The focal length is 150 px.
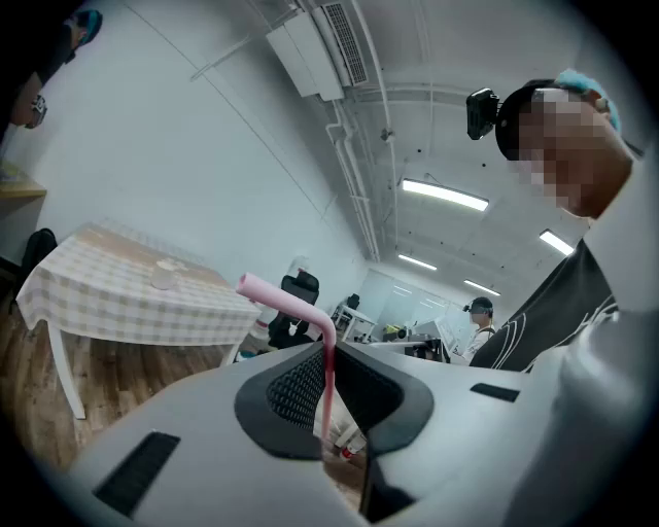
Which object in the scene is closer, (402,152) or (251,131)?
(251,131)

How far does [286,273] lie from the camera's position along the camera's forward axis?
7.649 feet

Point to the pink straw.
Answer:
(291, 301)

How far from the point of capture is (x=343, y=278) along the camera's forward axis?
4.695 metres

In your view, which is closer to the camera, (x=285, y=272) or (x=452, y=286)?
(x=285, y=272)

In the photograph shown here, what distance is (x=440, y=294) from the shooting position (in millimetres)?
4694

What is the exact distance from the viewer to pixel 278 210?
1.711m

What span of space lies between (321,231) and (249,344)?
2023 millimetres

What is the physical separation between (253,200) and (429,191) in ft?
6.722

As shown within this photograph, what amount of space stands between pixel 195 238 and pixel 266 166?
0.938 meters

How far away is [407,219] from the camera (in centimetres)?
351.2

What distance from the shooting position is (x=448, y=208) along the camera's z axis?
2.440m

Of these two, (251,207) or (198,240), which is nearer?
(198,240)

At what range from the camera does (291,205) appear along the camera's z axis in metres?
1.859

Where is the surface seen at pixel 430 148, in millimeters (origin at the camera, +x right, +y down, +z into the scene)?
(1360, -1545, 1568)

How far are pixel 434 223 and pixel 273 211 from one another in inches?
132.37

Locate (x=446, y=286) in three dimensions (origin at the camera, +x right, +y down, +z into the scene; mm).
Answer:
(4121, 793, 4676)

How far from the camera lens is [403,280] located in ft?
17.076
